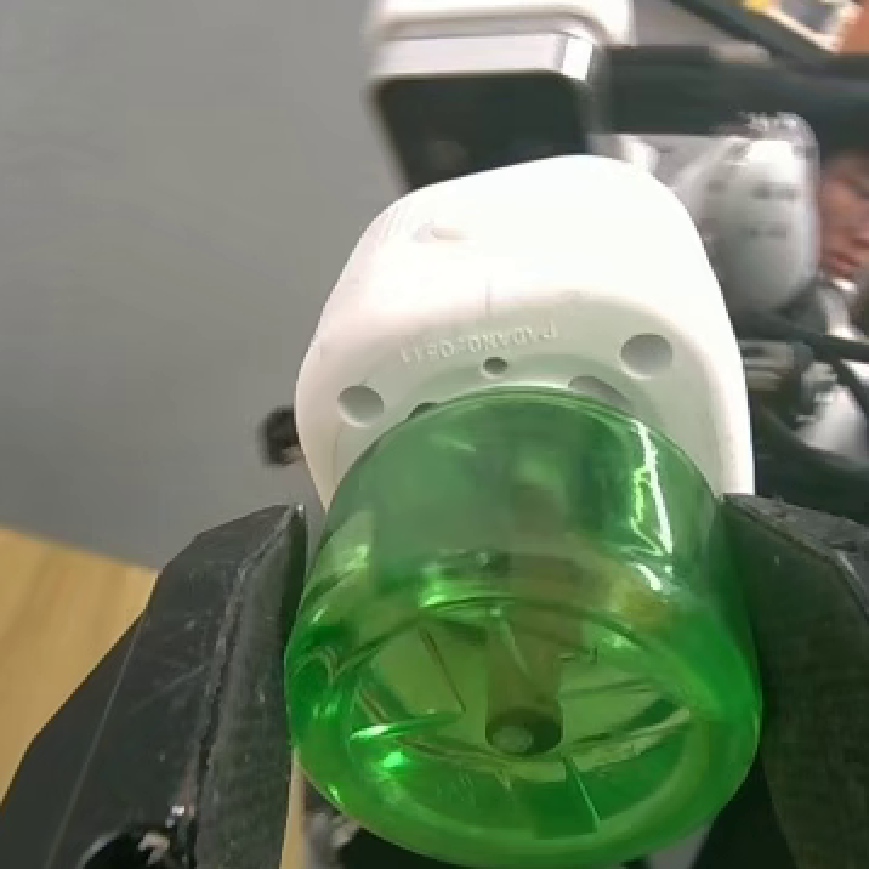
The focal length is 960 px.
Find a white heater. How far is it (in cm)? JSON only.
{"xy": [510, 343], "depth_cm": 10.5}
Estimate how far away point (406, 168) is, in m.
0.19
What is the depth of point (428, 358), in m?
0.11
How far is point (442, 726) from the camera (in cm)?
8.9
